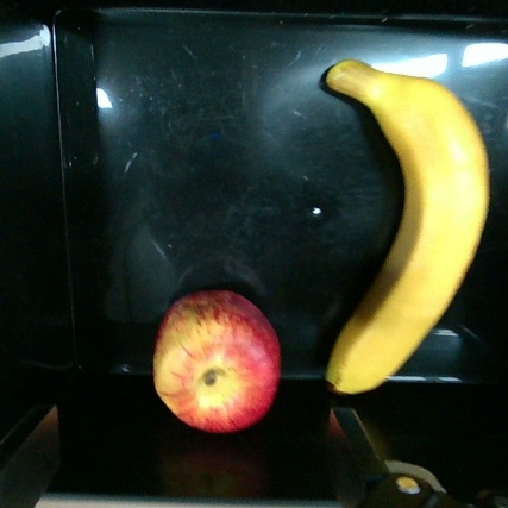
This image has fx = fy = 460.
Wrist camera view: which way, up or down, to aim the gripper at the small red apple seen at (217, 345)?
Up.

Wrist camera view: which way, up or down, to aim the gripper at the banana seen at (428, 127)?
Up.

Lateral offset, tool tip to the small red apple seen at (217, 345) (inches)?
Right: 0.3 inches.

Is the banana leftwards compared to the claw? (yes/no)
No.

